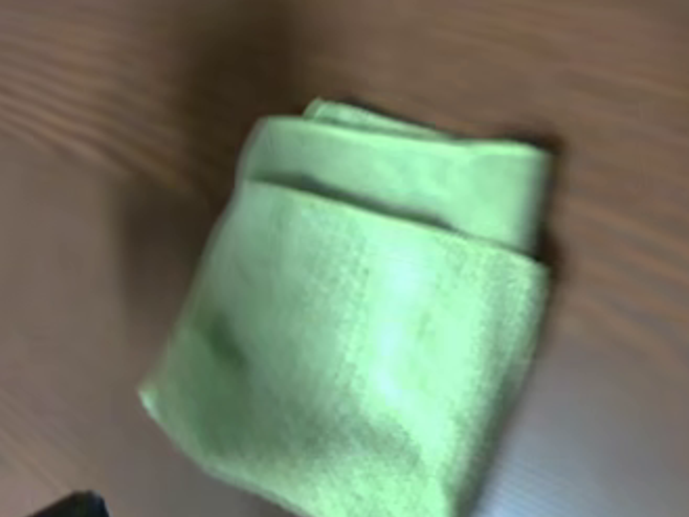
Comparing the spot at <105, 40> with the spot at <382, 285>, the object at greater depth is the spot at <105, 40>.
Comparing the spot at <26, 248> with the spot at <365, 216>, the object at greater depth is the spot at <26, 248>.
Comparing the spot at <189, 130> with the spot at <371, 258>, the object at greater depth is the spot at <189, 130>.
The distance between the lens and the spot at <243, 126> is 37 cm.
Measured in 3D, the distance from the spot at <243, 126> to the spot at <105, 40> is 13 cm.
